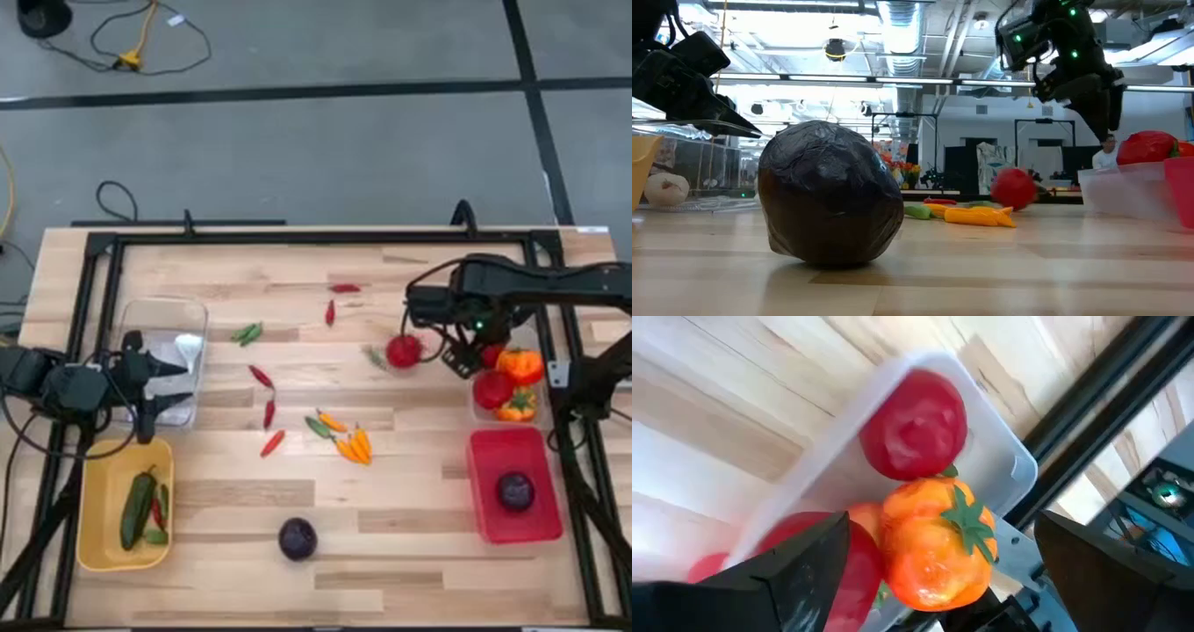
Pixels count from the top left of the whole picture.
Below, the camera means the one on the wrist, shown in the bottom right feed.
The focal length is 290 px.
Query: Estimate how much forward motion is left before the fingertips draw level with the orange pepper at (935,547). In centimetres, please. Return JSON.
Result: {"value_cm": 2.3}
